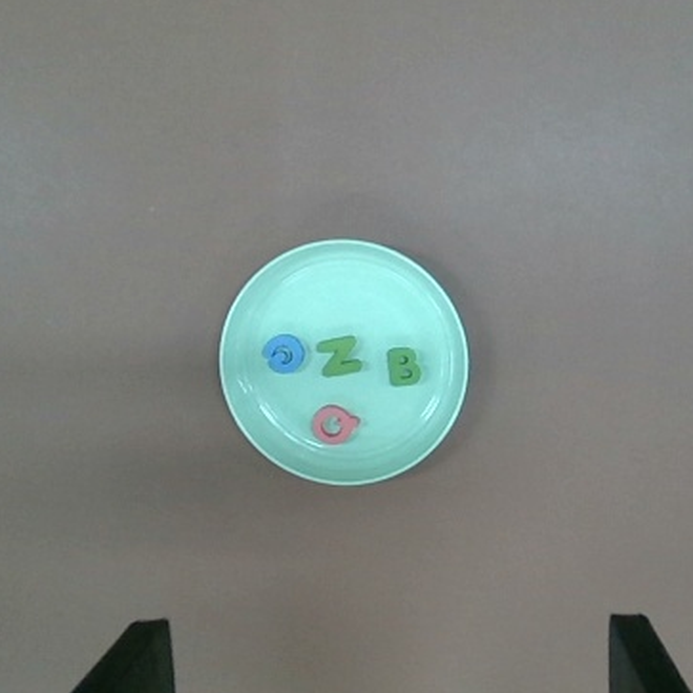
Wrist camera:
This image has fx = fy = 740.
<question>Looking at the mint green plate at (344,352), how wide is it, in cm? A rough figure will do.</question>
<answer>20</answer>
